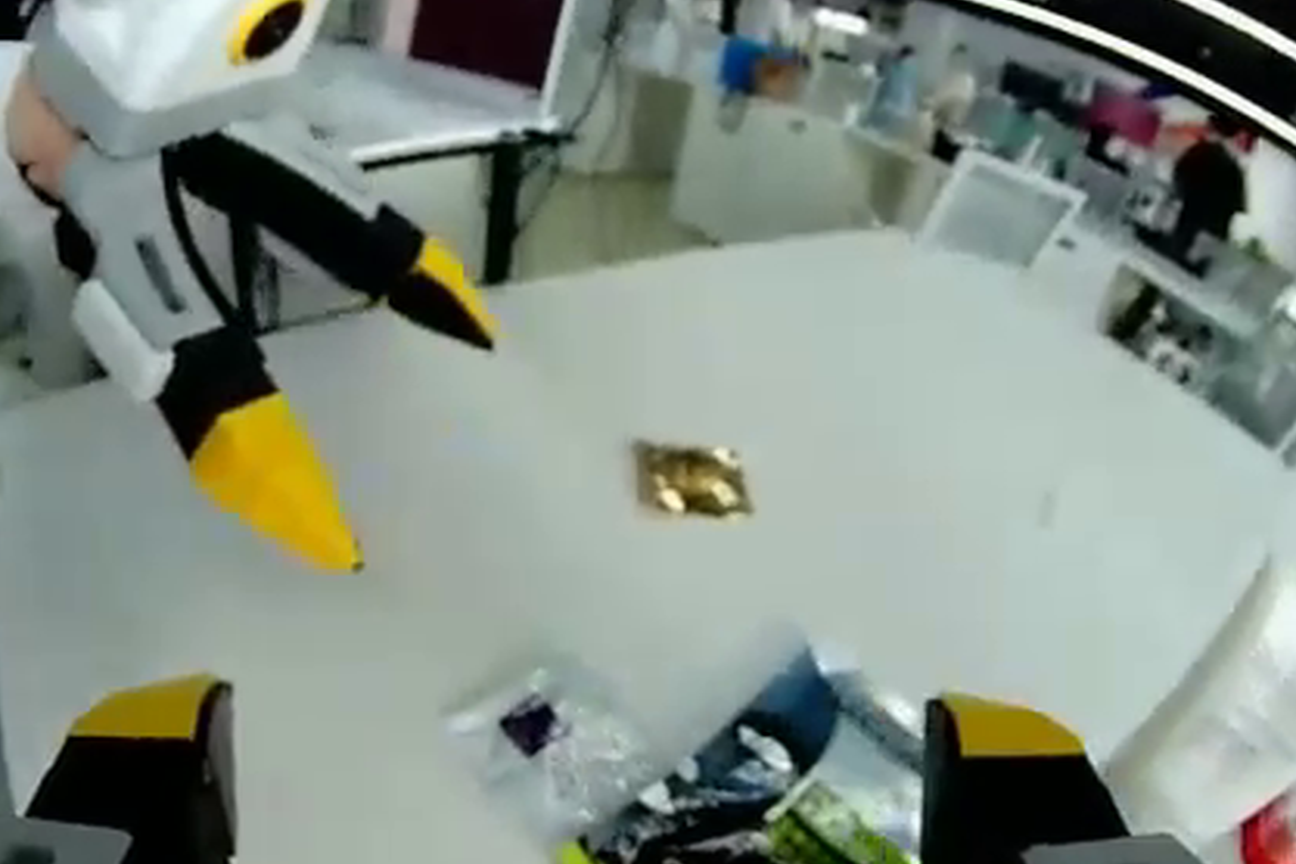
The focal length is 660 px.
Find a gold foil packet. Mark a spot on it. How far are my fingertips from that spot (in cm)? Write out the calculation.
Where the fingertips would meet: pixel (634, 663), depth ≈ 12.8 cm
Gold foil packet: pixel (679, 480), depth ≈ 36.9 cm
Ahead = object depth - fingertip depth = 36.9 - 12.8 = 24.1 cm
Right of the fingertips ≈ 4.5 cm
Down from the fingertips ≈ -0.7 cm
Straight-line distance = √(ahead² + right² + down²) = √(24.1² + 4.5² + (-0.7)²) = 24.5 cm
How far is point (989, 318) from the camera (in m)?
0.707
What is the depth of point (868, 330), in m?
0.600
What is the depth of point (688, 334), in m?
0.530
